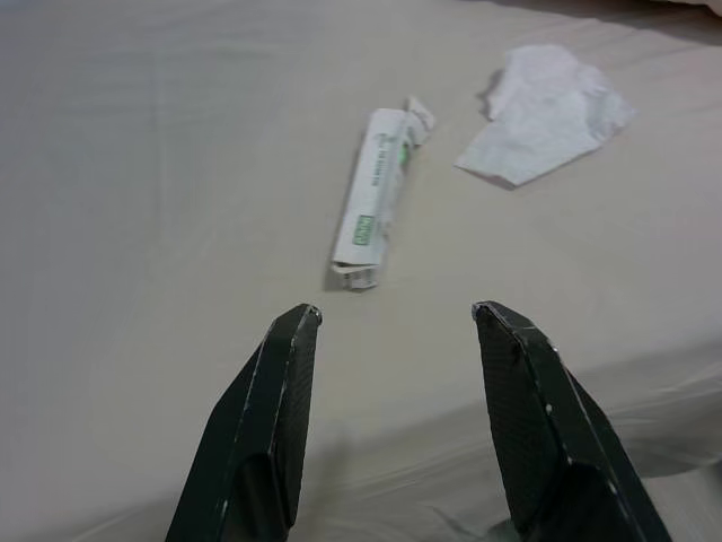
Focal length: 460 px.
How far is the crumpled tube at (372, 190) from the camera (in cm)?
30.4
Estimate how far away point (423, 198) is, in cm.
32.5
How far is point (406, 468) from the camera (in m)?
0.26
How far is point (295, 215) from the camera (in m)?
0.34
